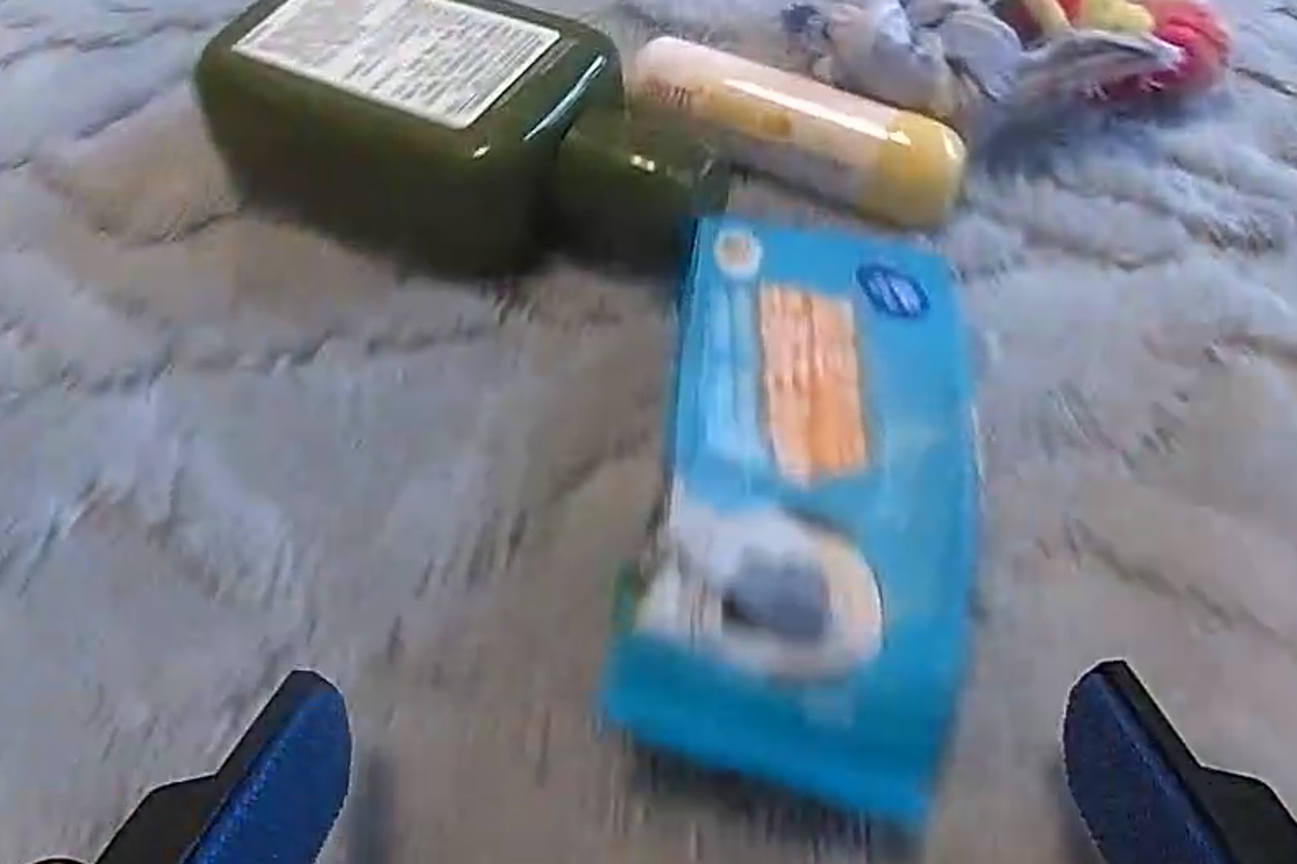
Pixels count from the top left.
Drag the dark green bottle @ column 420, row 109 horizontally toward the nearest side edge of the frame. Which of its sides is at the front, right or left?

Left

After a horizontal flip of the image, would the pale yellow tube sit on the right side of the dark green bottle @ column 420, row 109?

No

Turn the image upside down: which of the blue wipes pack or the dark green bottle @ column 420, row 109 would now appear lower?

The dark green bottle

